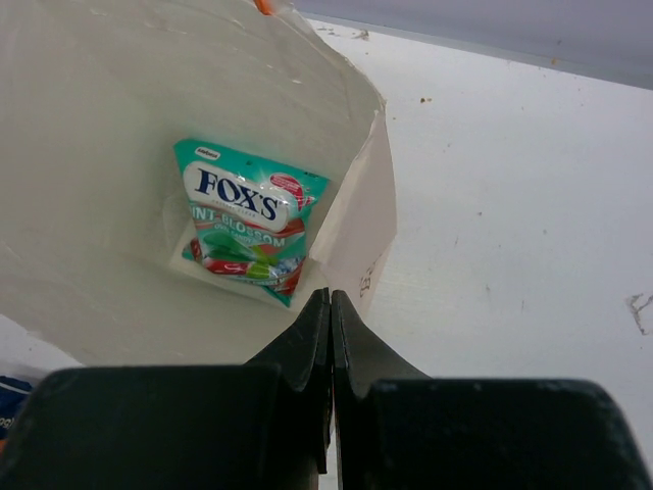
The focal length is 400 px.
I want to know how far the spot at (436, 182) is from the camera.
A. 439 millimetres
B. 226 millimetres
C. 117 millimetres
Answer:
A
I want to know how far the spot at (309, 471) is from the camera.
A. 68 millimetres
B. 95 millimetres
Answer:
A
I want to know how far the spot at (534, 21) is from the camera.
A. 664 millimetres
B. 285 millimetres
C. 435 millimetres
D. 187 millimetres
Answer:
C
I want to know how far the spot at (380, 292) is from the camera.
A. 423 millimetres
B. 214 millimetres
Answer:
A
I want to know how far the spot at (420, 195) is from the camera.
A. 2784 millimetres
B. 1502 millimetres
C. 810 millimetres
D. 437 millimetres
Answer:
D
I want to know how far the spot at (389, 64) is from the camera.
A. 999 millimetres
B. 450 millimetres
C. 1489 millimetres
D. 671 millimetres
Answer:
B
